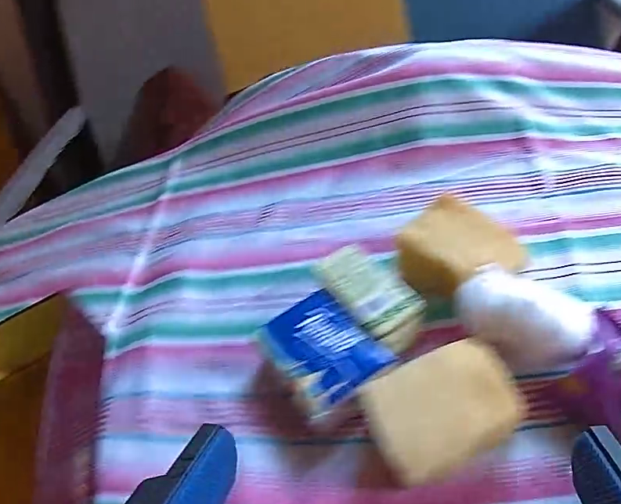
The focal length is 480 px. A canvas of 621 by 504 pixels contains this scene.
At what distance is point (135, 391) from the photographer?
30.9 cm

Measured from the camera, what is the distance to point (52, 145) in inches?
36.86

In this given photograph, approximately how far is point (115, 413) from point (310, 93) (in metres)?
0.328

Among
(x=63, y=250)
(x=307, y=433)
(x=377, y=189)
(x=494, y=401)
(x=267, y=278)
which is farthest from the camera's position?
(x=63, y=250)

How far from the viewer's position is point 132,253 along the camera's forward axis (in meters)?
0.436

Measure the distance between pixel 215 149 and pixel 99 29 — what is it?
0.714m

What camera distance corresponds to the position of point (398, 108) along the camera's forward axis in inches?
16.14

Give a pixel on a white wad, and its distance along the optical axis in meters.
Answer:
(517, 318), 0.228 meters

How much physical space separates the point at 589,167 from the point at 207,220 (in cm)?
32.8

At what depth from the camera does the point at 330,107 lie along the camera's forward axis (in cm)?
44.1

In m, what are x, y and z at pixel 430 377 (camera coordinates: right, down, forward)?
(0.056, 0.060, 0.218)

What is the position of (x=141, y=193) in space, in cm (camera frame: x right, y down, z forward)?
(-18.6, -6.5, 50.3)

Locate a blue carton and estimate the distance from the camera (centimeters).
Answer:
[328, 347], 25.7 centimeters

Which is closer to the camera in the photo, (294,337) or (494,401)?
(494,401)

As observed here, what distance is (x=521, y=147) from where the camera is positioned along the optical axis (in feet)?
1.207

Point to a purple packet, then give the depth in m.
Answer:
(617, 374), 0.186 m

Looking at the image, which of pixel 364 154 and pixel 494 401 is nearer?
pixel 494 401

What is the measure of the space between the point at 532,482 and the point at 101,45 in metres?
1.122

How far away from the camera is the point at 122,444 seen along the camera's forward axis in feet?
0.919

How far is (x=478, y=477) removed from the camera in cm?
20.5
